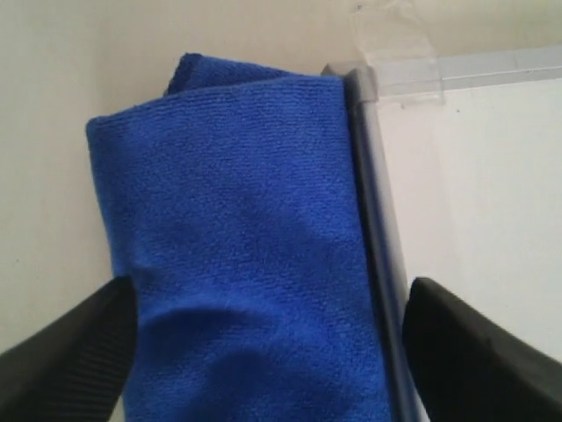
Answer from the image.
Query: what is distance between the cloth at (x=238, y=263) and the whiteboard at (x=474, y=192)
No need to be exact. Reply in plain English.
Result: Around 10 cm, point to point.
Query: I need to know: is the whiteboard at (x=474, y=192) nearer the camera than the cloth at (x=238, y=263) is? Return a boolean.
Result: False
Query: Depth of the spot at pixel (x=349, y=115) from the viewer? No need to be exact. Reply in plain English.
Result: About 14 cm.
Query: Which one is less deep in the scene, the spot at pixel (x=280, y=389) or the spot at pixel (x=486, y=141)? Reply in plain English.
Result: I'd say the spot at pixel (x=280, y=389).
